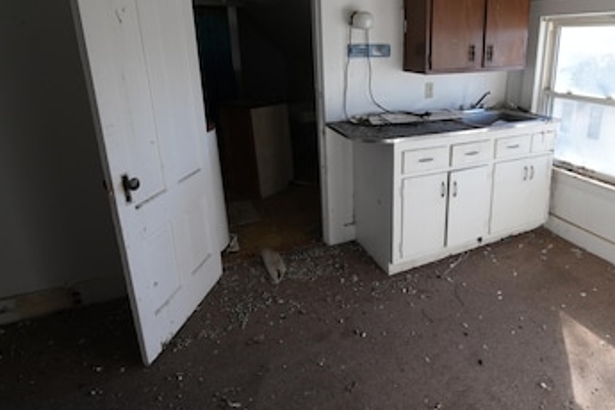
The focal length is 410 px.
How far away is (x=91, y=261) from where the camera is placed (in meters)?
2.66

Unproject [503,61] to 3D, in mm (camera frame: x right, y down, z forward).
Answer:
(1422, -1032, 2636)

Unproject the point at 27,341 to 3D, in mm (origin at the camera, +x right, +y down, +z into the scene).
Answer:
(-1314, 632, 2498)

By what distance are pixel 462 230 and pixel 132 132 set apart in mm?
1997

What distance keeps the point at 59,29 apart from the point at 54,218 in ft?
3.21

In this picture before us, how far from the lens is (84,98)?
2.34 m

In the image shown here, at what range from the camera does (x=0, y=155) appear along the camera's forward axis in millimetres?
2359

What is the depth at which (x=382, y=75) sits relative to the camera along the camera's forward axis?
109 inches

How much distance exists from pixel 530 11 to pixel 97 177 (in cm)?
309

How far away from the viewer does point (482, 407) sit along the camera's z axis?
1.75 meters

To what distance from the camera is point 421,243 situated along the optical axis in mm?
2608

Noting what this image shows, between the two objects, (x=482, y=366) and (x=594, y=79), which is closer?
(x=482, y=366)

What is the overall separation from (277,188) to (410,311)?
2095mm

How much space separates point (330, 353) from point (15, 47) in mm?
2093

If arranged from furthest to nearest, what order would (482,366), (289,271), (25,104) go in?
(289,271)
(25,104)
(482,366)

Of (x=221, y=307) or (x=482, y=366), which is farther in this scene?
(x=221, y=307)

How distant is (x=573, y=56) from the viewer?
8.51ft

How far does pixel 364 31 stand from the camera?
2608mm

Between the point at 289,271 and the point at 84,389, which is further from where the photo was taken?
the point at 289,271

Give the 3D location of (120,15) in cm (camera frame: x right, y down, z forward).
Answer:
(-77, -83, 187)

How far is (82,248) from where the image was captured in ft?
8.62

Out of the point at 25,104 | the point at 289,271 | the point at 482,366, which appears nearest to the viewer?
the point at 482,366

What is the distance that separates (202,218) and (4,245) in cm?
92
